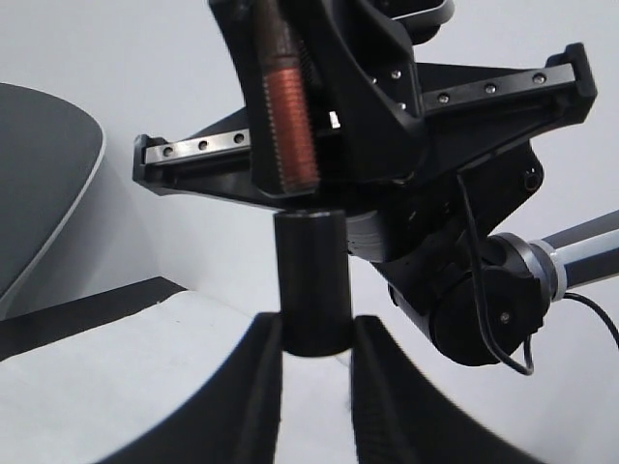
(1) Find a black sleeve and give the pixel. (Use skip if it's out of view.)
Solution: (311, 266)
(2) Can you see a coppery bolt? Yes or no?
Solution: yes
